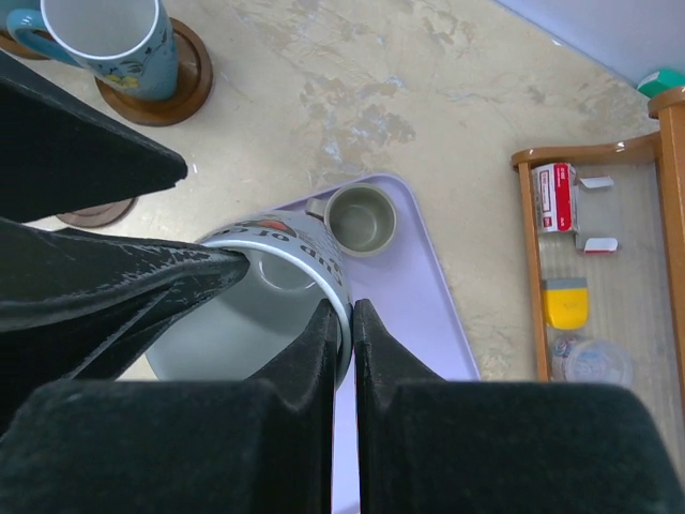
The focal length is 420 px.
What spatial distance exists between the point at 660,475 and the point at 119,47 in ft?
1.563

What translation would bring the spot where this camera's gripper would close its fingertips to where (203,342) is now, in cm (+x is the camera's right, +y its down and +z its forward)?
(-5.5, 1.5, 1.1)

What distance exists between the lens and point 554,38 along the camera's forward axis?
47.1 centimetres

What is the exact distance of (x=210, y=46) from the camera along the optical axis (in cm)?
42.4

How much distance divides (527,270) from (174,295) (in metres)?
0.410

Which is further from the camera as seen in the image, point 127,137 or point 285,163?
point 285,163

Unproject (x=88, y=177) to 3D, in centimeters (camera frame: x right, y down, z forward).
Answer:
(-7.7, -2.5, 12.3)

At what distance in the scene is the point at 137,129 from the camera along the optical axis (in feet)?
1.350

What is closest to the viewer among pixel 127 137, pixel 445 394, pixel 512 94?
pixel 445 394

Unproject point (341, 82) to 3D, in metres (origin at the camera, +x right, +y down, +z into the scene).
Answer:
(-0.008, -0.188, 0.439)

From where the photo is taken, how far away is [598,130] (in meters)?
0.471

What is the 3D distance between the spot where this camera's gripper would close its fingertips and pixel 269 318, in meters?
0.057

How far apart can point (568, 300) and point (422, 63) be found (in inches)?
11.52

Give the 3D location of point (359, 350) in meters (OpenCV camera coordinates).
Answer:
(0.002, 0.021, 0.098)

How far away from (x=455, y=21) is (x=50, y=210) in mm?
464

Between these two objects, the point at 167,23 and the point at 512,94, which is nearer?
the point at 167,23

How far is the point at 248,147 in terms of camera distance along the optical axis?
42.3 cm

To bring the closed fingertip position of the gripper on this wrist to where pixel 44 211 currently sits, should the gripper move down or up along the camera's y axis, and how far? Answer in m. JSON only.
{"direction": "up", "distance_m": 0.031}

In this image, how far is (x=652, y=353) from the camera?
46.0 centimetres

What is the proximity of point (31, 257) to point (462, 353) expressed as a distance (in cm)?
41.4

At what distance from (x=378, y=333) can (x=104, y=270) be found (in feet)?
0.210

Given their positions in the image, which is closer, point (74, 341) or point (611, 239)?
point (74, 341)

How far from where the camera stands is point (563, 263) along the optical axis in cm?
45.3

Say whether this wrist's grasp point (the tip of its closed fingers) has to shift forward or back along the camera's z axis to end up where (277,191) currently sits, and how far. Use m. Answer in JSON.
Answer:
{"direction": "forward", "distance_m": 0.274}

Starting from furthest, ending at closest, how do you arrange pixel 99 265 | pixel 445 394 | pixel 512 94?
pixel 512 94
pixel 99 265
pixel 445 394

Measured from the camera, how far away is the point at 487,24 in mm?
462

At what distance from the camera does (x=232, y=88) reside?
425 mm
